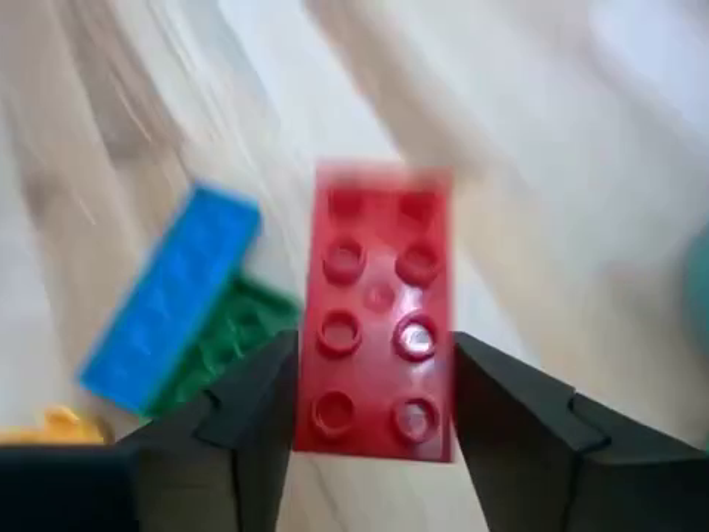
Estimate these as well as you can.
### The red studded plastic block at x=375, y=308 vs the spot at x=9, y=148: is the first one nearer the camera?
Yes

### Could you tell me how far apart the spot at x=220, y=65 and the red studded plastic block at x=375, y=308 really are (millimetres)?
209 millimeters

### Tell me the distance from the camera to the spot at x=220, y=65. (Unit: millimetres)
258 millimeters

